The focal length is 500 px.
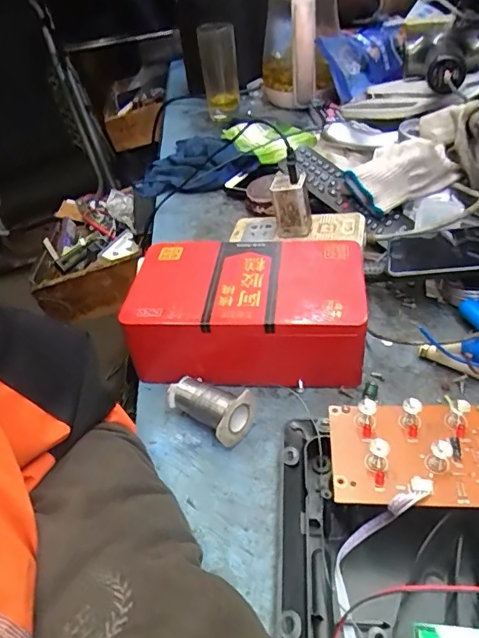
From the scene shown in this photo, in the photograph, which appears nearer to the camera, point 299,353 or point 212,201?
point 299,353

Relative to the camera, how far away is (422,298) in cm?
51.1

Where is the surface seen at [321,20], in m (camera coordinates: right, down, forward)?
(0.145, -0.529, 0.877)

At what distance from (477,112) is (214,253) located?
318 millimetres

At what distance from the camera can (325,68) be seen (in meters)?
0.884

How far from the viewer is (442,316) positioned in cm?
49.2

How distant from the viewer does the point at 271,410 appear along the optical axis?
16.41 inches

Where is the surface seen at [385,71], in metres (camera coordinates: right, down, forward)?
(0.264, -0.449, 0.899)

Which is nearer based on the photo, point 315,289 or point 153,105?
point 315,289

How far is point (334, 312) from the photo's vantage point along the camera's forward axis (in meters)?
0.392

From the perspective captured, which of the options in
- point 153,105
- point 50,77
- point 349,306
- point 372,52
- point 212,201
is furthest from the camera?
point 50,77

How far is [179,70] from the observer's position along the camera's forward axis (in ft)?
4.186

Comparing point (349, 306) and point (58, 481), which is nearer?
point (58, 481)

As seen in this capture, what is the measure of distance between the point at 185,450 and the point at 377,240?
321mm

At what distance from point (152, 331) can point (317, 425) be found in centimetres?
15.3

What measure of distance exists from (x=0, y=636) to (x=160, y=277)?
0.314 m

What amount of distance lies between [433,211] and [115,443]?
0.450 m

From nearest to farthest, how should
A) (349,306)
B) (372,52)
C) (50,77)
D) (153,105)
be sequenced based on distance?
(349,306)
(372,52)
(153,105)
(50,77)

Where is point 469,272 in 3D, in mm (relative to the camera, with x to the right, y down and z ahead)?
(210, -42, 453)

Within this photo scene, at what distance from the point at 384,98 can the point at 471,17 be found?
0.228 m

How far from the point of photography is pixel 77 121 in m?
1.896

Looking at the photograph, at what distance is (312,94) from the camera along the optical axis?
89.5 centimetres

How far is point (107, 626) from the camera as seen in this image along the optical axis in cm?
20.1
